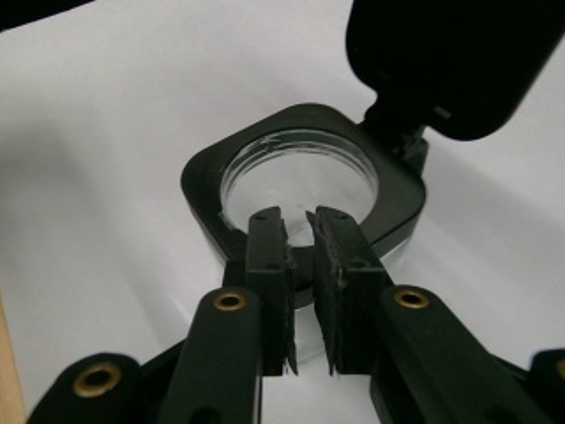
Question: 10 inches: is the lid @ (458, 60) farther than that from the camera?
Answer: no

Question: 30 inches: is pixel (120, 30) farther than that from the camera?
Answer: no

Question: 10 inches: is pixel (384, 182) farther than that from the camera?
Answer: no

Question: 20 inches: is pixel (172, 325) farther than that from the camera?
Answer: no

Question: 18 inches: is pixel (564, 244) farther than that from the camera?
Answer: no

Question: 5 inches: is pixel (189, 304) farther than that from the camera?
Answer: yes

